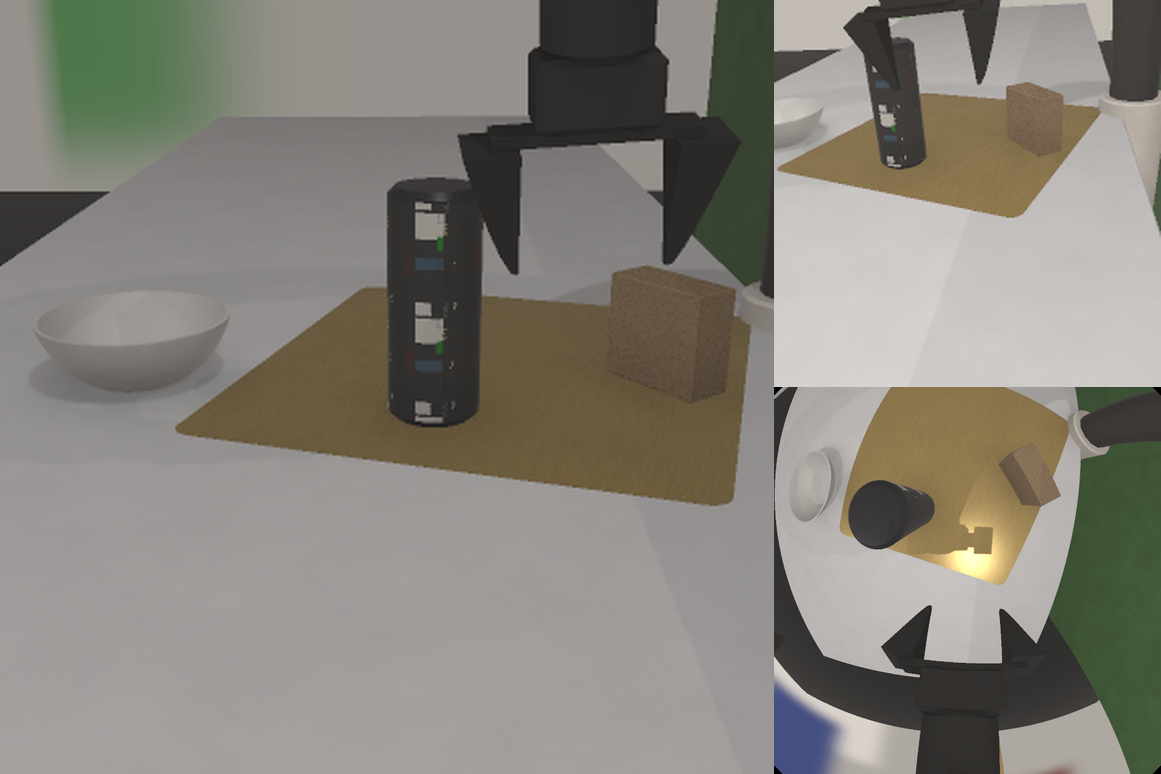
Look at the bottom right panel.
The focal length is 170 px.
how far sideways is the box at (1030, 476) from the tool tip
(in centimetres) right 6.8
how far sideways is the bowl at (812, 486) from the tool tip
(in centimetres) left 28.4
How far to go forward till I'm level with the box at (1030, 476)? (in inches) 2.8
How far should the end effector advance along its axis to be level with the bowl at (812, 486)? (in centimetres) 11.7
